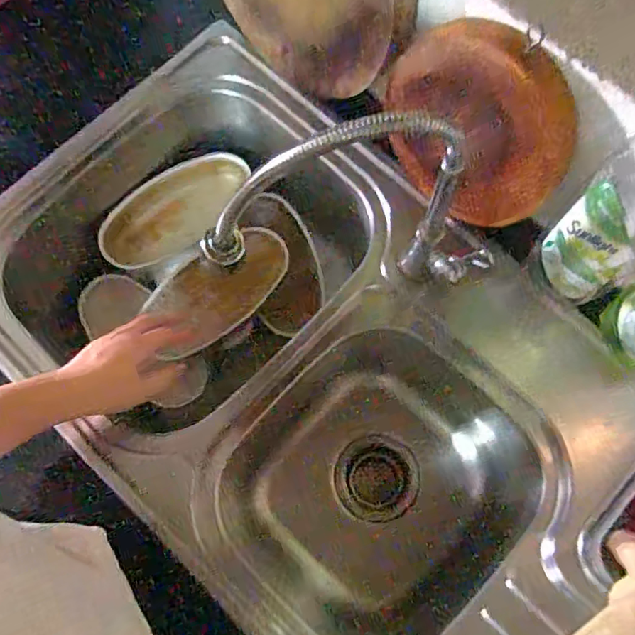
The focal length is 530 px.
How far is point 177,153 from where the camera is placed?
0.72 m

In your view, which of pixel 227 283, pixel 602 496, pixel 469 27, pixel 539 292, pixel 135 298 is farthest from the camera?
pixel 135 298

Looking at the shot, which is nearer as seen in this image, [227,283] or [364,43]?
[364,43]

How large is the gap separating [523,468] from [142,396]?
1.433ft

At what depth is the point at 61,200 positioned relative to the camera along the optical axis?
0.68 meters

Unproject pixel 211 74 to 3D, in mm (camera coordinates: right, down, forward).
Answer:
(-130, -293, 680)

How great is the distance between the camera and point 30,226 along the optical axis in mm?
669

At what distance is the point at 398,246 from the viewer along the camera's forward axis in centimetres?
61.5

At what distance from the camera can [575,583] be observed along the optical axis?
1.640 feet

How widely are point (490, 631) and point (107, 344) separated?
1.528 ft

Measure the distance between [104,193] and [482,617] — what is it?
660mm

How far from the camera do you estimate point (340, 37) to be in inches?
23.27

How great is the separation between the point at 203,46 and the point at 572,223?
0.49m

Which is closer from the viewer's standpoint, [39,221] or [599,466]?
[599,466]

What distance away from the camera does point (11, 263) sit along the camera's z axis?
2.199ft

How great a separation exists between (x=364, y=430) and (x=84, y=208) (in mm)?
469

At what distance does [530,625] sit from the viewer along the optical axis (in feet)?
1.59

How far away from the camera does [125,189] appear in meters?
0.71

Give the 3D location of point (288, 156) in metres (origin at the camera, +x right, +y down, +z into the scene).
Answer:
(-0.020, -0.110, 0.383)

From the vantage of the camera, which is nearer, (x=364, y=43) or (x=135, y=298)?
(x=364, y=43)

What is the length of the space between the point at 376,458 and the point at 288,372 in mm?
215

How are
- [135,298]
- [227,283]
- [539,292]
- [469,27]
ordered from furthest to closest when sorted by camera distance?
[135,298]
[227,283]
[539,292]
[469,27]

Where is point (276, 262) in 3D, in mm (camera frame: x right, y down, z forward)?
(-52, -66, 688)
